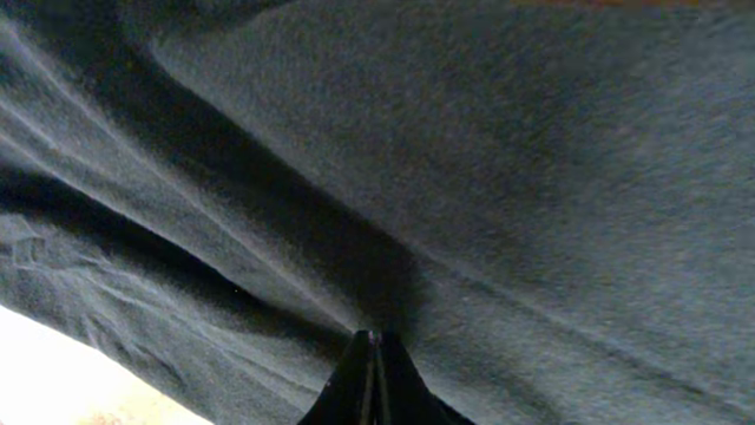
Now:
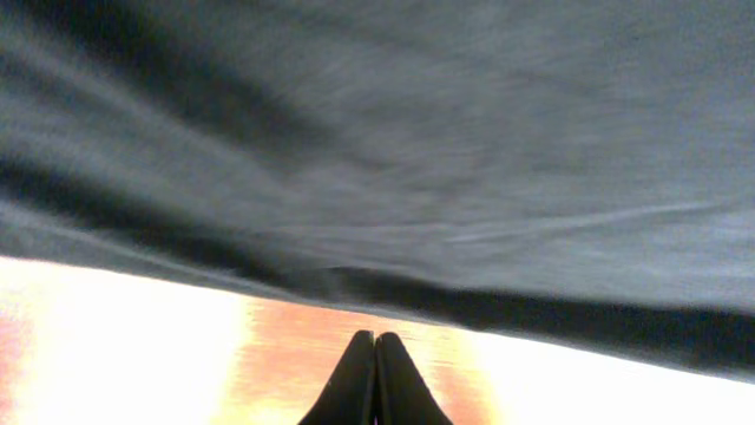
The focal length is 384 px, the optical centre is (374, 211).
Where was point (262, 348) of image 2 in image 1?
out of view
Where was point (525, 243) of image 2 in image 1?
out of view
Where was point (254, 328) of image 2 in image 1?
out of view
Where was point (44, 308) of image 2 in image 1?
out of view
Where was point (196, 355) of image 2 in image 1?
out of view
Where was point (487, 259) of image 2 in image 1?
out of view
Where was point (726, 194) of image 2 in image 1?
out of view
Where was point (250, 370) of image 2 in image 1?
out of view
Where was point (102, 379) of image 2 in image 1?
out of view
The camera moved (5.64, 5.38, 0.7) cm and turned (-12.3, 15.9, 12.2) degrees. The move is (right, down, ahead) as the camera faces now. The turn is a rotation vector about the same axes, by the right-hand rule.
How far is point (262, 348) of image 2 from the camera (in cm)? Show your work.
In image 1: out of view, so can't triangulate
Depth by eye ≈ 18.5 cm
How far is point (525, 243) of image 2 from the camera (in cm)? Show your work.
In image 1: out of view, so can't triangulate
Depth by eye ≈ 12.8 cm
